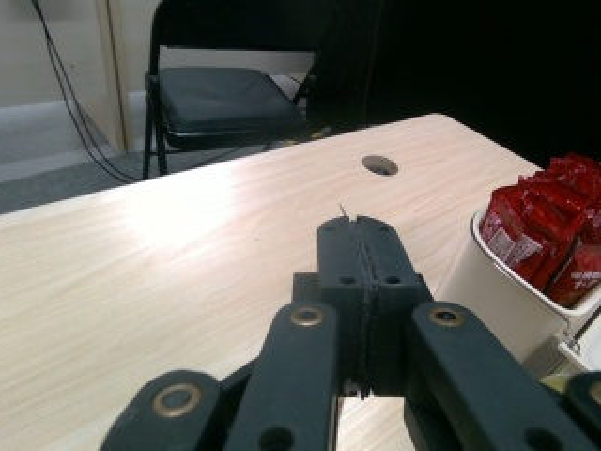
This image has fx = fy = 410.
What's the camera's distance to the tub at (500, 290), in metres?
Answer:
Maybe 0.209 metres.
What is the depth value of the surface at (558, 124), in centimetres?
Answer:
Approximately 110.8 centimetres.
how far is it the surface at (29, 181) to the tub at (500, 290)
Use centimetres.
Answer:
Best guess: 152.6 centimetres.
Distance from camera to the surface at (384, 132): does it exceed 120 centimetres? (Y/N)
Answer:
N
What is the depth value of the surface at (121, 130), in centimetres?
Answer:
Somewhere near 150.2 centimetres.
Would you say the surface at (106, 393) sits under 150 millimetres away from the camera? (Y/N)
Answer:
N
